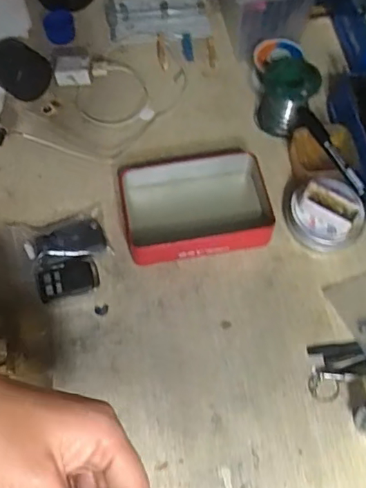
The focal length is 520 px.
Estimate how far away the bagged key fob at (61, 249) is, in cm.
47.4
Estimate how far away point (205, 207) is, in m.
0.462
